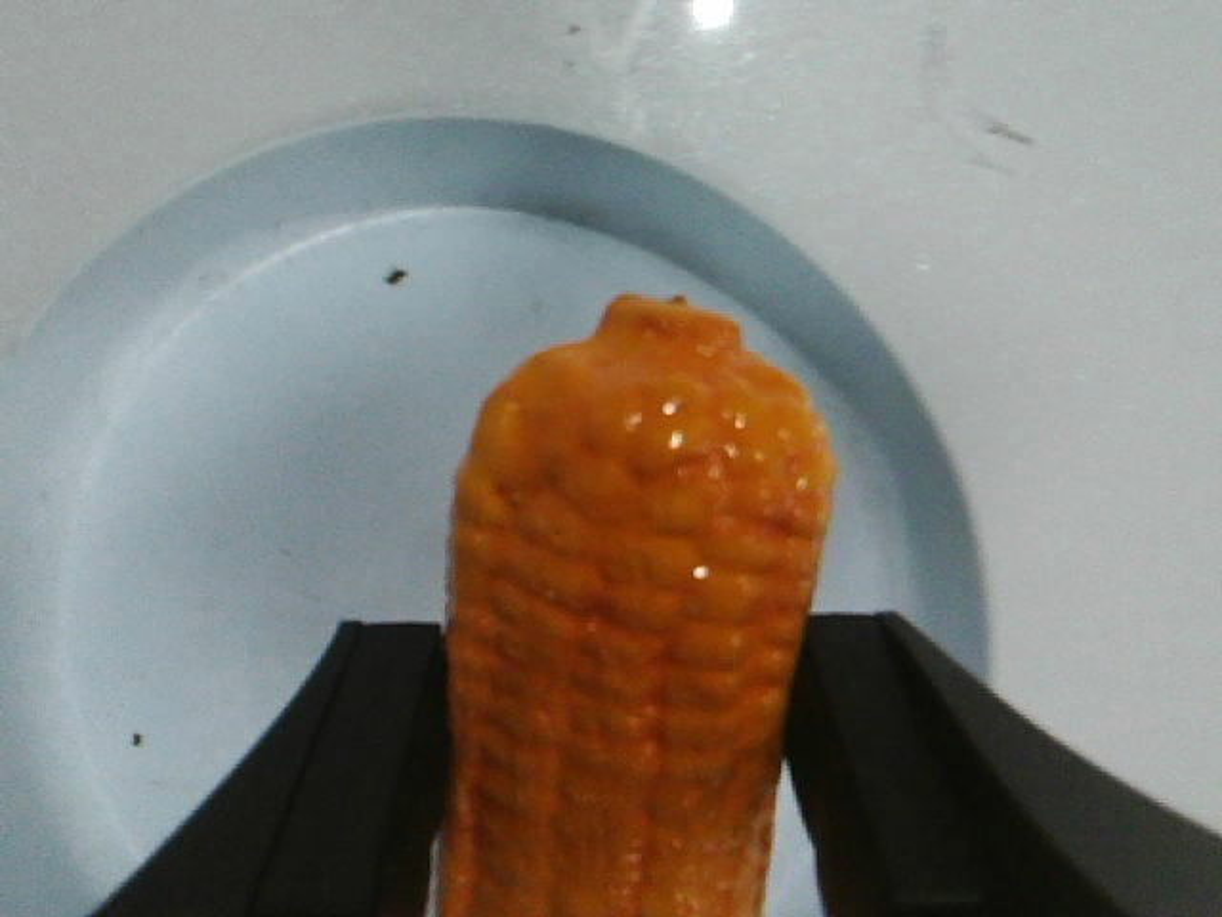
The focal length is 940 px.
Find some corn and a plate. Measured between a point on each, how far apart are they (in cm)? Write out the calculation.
Corn: at (642, 501), depth ≈ 9.8 cm
Plate: at (243, 402), depth ≈ 18.2 cm
Gap across the image ≈ 7.5 cm
Depth gap = 18.2 - 9.8 = 8.4 cm
Total distance = √(gap across the image² + depth gap²) = √(7.5² + 8.4²) = 11.3 cm
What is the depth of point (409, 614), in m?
0.182
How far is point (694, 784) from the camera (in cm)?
10.2
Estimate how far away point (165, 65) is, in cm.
18.6
